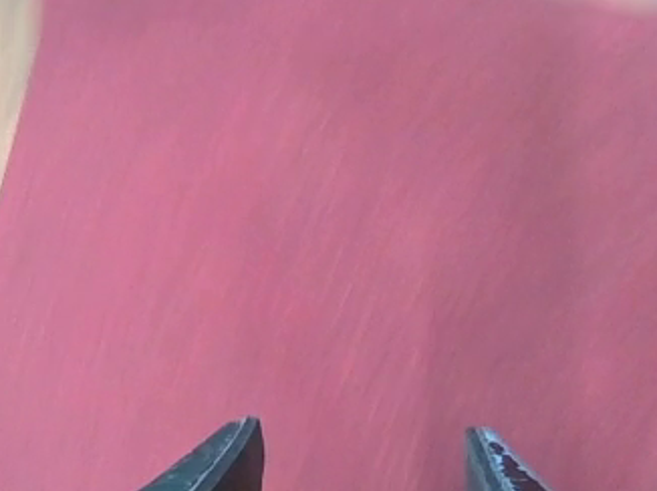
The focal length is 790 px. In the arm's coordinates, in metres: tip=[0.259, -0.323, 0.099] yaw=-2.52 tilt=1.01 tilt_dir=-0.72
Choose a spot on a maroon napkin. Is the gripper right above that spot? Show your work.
Maroon napkin: pixel (375, 208)
Going straight down, the gripper lands at: (473, 435)
Offset right in the picture: about -0.029 m
Offset up in the picture: about 0.069 m
Picture right, in the arm's axes = (cos(yaw), sin(yaw)) = (cos(-2.52), sin(-2.52)) = (-0.813, -0.582)
Picture up, in the arm's axes = (-sin(yaw), cos(yaw)) = (0.582, -0.813)
Move = offset right * picture right + offset up * picture up = -0.029 * (-0.813, -0.582) + 0.069 * (0.582, -0.813) = (0.064, -0.039) m
New position = tip + move = (0.259, -0.323) + (0.064, -0.039) = (0.323, -0.362) m
Distance to move = sqrt(0.064^2 + (-0.039)^2) = 0.075 m
Lined up (within 0.02 m)? 0.075 >= 0.02, so no
